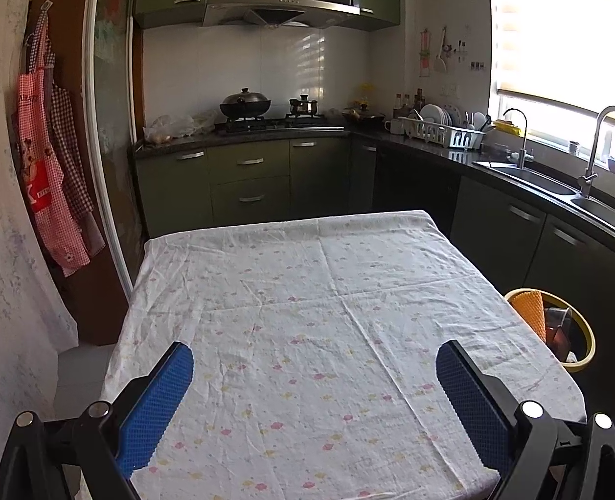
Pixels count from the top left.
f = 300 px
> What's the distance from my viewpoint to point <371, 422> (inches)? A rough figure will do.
10
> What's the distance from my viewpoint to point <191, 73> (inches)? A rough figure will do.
65
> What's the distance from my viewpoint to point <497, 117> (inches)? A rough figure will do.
53
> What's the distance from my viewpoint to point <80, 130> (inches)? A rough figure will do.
30
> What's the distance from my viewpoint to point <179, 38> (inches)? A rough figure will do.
60
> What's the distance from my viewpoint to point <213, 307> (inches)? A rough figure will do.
16
